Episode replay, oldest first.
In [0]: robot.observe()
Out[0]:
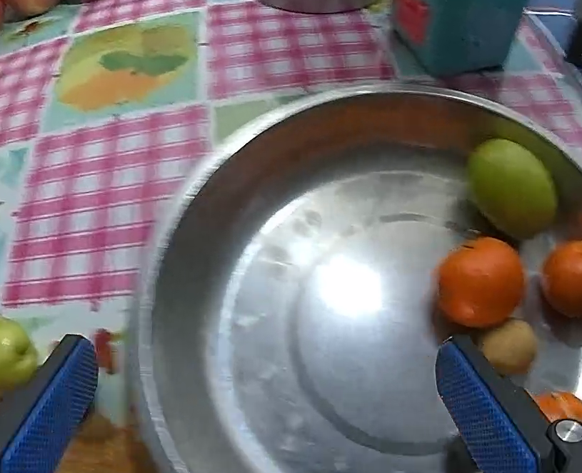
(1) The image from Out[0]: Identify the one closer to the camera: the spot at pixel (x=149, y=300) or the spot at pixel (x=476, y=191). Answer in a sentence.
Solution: Of the spot at pixel (x=149, y=300) and the spot at pixel (x=476, y=191), the lower depth value goes to the spot at pixel (x=149, y=300).
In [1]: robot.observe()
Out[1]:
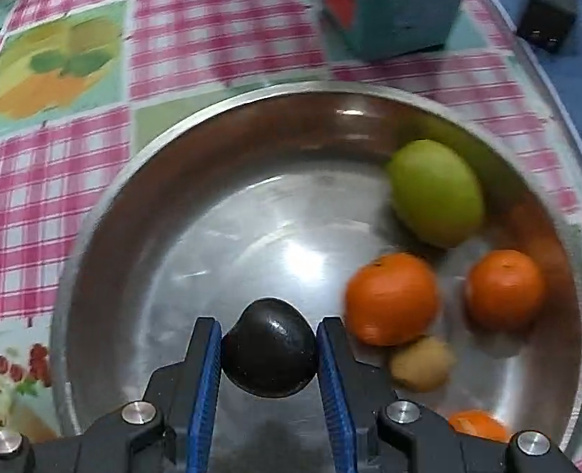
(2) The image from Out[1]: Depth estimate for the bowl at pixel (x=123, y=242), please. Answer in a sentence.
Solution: The z-distance from the camera to the bowl at pixel (x=123, y=242) is 18.9 cm.
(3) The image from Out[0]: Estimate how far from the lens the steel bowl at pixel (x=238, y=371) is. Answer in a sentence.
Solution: The distance between the lens and the steel bowl at pixel (x=238, y=371) is 17.8 cm.
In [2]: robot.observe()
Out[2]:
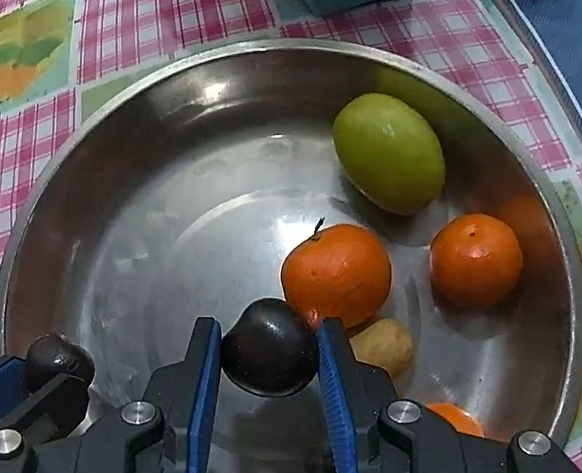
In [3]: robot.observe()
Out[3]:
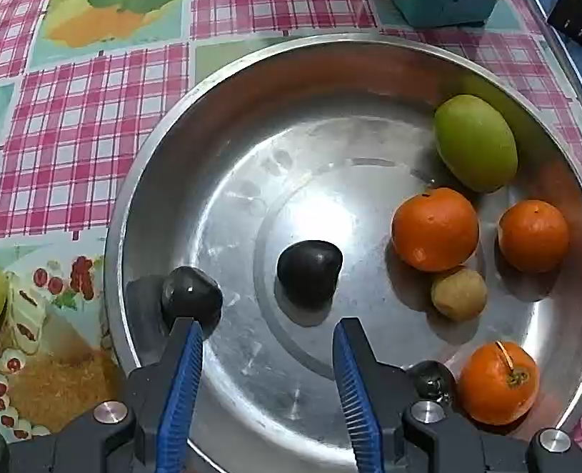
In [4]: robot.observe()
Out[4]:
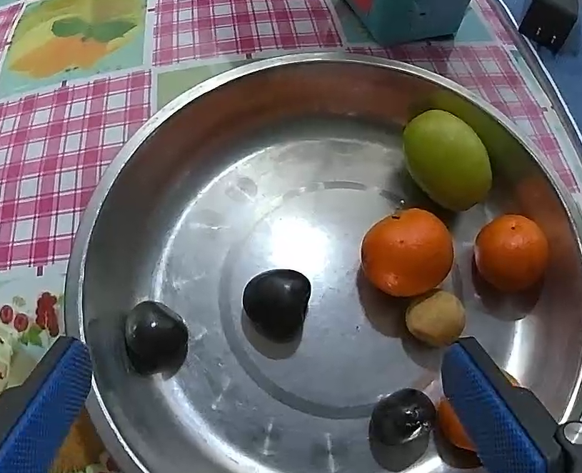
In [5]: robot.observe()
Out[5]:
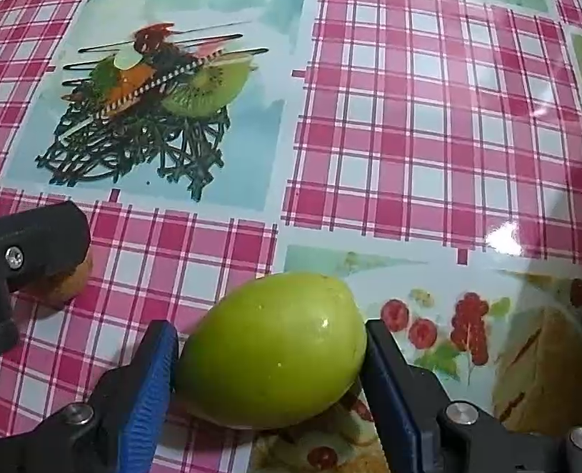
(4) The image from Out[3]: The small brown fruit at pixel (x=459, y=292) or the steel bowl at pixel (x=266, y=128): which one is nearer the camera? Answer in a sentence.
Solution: Out of the small brown fruit at pixel (x=459, y=292) and the steel bowl at pixel (x=266, y=128), closest to the camera is the small brown fruit.
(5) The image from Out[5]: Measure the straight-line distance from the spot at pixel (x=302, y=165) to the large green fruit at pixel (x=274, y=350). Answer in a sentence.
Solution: The large green fruit at pixel (x=274, y=350) lies at a distance from the spot at pixel (x=302, y=165) of about 7.3 cm.
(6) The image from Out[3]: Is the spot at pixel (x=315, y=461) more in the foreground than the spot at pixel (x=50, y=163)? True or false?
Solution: true
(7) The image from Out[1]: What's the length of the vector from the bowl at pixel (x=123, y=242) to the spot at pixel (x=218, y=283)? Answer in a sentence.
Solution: A string stretched from the bowl at pixel (x=123, y=242) to the spot at pixel (x=218, y=283) would measure 4.8 cm.
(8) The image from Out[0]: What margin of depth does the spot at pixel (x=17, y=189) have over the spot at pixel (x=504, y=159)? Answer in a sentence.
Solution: Subtracting the depth of the spot at pixel (x=504, y=159) from that of the spot at pixel (x=17, y=189) gives 5.3 cm.
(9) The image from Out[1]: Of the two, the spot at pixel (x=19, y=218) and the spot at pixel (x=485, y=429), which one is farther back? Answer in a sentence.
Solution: Out of the spot at pixel (x=19, y=218) and the spot at pixel (x=485, y=429), the one further from the camera is the spot at pixel (x=19, y=218).
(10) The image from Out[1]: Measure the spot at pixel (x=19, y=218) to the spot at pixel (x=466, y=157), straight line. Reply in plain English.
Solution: Straight-line distance, the spot at pixel (x=19, y=218) to the spot at pixel (x=466, y=157): 24.1 cm.
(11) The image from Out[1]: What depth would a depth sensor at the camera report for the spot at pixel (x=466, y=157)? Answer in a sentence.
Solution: Measured from the camera, the spot at pixel (x=466, y=157) is 19.6 cm away.
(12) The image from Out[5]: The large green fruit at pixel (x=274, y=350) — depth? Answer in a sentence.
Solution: Measured from the camera, the large green fruit at pixel (x=274, y=350) is 9.5 cm away.
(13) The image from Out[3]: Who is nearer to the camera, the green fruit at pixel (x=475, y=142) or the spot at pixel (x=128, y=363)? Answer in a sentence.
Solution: Weighing the green fruit at pixel (x=475, y=142) against the spot at pixel (x=128, y=363) for camera distance, the nearer is the spot at pixel (x=128, y=363).
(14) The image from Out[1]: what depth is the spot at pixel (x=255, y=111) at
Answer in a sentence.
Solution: Relative to the camera, the spot at pixel (x=255, y=111) sits at a depth of 20.3 cm.
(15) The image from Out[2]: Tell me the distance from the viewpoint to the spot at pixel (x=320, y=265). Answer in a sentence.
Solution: The camera sees the spot at pixel (x=320, y=265) at a depth of 14.4 cm.
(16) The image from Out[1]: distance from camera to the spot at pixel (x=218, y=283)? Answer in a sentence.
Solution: The z-distance from the camera to the spot at pixel (x=218, y=283) is 20.1 cm.
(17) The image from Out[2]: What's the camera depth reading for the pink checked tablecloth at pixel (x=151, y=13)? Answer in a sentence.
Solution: From where the picture was taken, the pink checked tablecloth at pixel (x=151, y=13) is about 23.5 cm away.
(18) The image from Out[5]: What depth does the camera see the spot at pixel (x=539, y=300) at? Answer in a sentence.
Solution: The camera's distance to the spot at pixel (x=539, y=300) comes out to 12.9 cm.
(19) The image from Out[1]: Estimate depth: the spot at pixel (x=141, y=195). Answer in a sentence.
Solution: From the lens, the spot at pixel (x=141, y=195) is about 19.1 cm away.
